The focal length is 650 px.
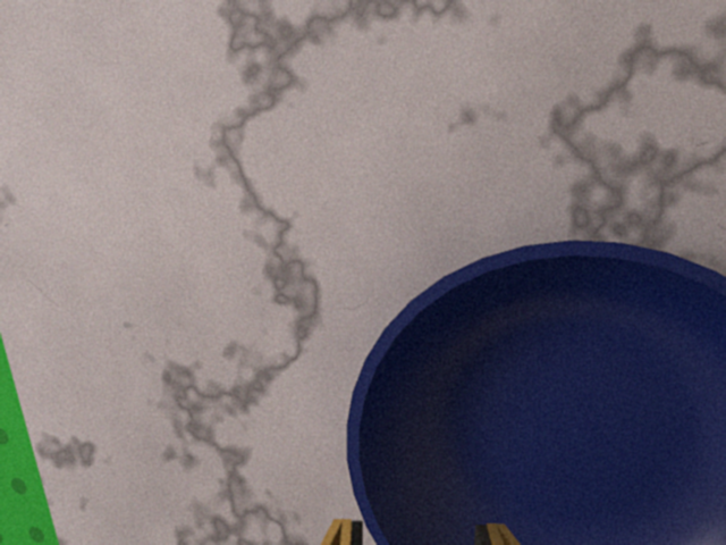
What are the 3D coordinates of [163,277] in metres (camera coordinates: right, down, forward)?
(-0.054, 0.001, 0.175)

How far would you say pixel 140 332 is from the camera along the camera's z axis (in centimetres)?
18.2

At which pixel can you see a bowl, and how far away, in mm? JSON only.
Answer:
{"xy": [549, 403], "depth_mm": 151}

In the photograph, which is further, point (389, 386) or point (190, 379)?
point (190, 379)

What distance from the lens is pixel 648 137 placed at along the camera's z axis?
0.135 metres

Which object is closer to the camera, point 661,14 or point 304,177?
point 661,14

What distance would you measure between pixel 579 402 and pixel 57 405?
151 millimetres

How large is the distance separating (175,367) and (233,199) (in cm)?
5.3

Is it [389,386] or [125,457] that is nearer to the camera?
[389,386]

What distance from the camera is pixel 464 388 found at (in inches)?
6.13

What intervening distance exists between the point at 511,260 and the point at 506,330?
1.06 inches

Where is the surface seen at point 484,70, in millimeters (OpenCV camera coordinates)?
(26, -44, 140)

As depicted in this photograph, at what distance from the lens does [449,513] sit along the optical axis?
0.160m

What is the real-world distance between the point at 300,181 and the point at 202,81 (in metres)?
0.034

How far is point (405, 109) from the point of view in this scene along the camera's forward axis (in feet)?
0.482

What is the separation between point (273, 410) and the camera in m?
0.177

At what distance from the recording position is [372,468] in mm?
151

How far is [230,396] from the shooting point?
17.9cm
